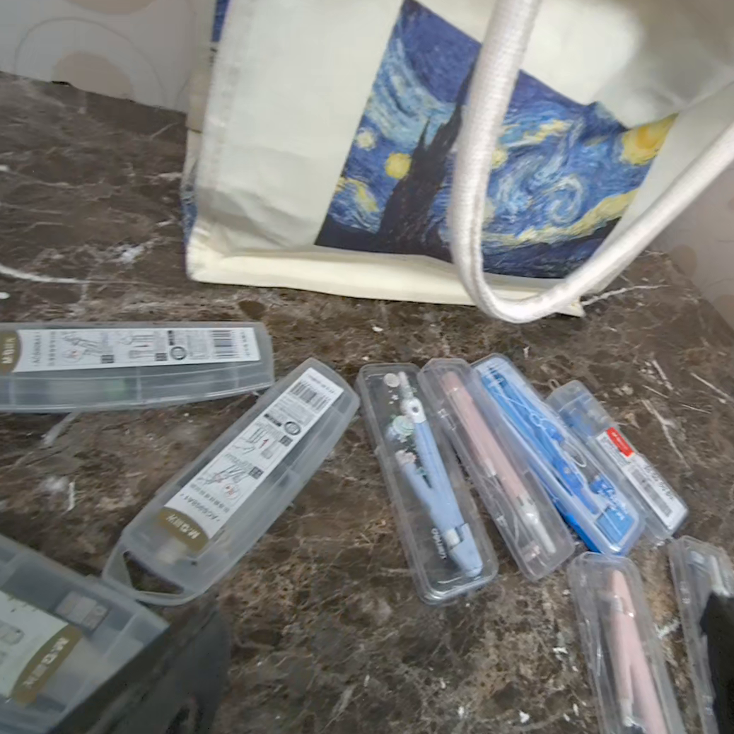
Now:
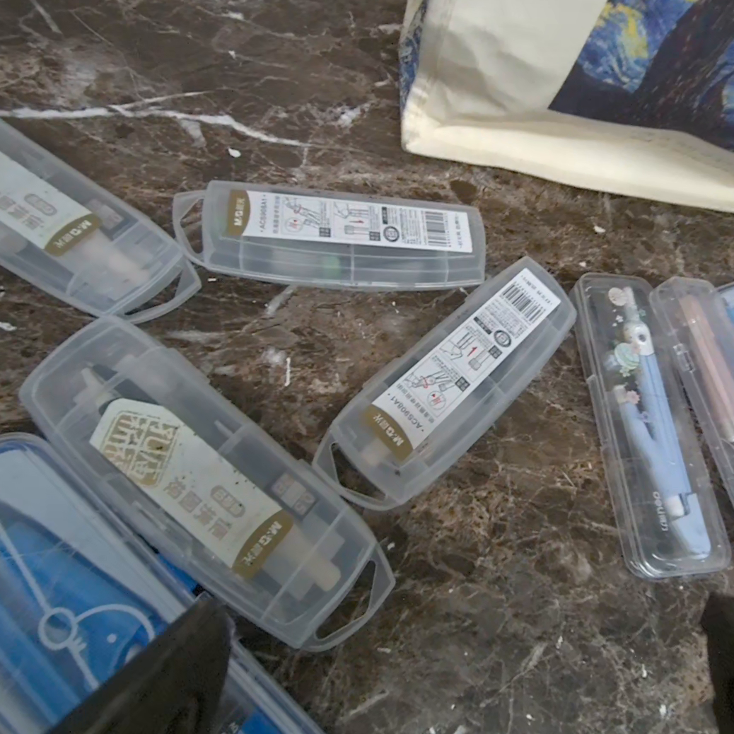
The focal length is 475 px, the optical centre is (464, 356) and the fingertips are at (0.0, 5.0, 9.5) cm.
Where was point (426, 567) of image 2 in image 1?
[232, 648]
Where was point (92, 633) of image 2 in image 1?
out of view
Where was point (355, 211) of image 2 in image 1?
[139, 337]
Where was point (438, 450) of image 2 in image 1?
[235, 536]
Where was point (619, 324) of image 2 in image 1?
[395, 401]
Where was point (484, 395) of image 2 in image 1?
[278, 478]
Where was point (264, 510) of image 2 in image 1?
[47, 630]
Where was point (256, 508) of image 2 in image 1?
[37, 630]
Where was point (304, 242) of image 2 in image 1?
[85, 371]
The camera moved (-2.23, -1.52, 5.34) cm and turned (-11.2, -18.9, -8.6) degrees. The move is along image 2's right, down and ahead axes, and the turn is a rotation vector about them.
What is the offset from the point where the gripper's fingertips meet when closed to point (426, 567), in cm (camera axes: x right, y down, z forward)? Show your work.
Same point in image 1: (232, 648)
Lens distortion: small
Corrected for the turn = (232, 648) rotated by (11.2, 18.9, 8.6) degrees = (389, 491)
Shift in y = 491 − 567 = -76 px
Pixels from centre = 491 − 356 = 135 px
Depth = (focal length × move down − pixels from centre × move ahead) ÷ shift = (475 × (-1.52) − 135 × 5.34) ÷ (-76) = (-722 − 720.9) ÷ (-76) = -1442.9 ÷ (-76) = 19.0 cm
Right of the camera ≈ -1.5 cm
Down from the camera ≈ 7.8 cm
Offset = (right, down, depth) − fingertips = (-1.5, 7.8, 19.0) − (0.0, 5.0, 9.5) = (-1.5, 2.8, 9.5) cm
Between the fingers? no
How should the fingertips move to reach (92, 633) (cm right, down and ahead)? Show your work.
Same point in image 1: out of view, so can't triangulate
Depth ≈ 13.7 cm
Right of the camera ≈ -10.8 cm
Down from the camera ≈ 7.5 cm
Offset = (right, down, depth) − fingertips = (-10.8, 7.5, 13.7) − (0.0, 5.0, 9.5) = (-10.8, 2.5, 4.2) cm
Between the fingers? no
